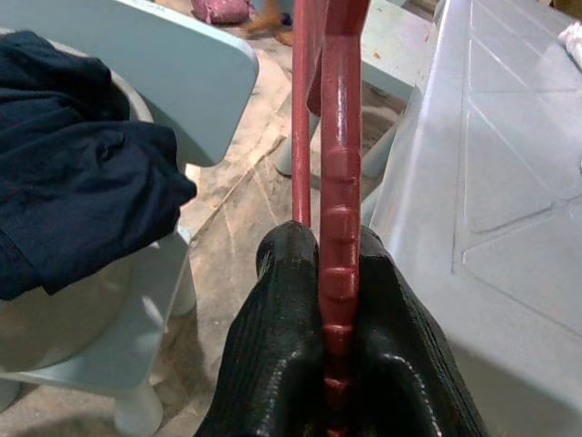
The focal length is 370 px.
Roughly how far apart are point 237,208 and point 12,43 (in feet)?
2.418

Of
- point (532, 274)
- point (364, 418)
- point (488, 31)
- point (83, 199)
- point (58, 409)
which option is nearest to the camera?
point (364, 418)

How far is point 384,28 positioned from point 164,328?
0.935 m

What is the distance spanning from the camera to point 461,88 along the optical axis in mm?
281

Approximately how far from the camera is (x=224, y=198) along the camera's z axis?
102.8 centimetres

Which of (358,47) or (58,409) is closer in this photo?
(358,47)

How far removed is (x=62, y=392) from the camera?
69.2cm

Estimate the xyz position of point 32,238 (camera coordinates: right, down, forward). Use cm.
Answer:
(-17.4, 1.3, 24.5)

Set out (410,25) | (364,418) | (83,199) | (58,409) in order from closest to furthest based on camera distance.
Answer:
(364,418) → (83,199) → (58,409) → (410,25)

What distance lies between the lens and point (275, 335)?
5.6 cm

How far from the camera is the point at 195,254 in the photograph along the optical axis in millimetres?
911

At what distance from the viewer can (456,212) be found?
18.4 cm

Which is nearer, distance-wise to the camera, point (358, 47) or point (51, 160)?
point (358, 47)

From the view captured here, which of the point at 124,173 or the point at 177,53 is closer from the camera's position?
the point at 124,173

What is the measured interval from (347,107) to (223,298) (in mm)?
855

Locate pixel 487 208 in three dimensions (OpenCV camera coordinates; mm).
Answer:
(103, -5, 191)

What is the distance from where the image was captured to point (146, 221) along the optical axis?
284 millimetres

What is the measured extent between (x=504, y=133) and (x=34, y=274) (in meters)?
0.328

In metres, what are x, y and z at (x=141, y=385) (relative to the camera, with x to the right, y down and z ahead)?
(-0.203, 0.226, 0.497)

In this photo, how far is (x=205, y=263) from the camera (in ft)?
2.973

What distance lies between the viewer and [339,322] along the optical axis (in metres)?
0.061

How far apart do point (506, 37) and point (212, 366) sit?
0.769m

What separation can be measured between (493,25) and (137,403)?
694 mm
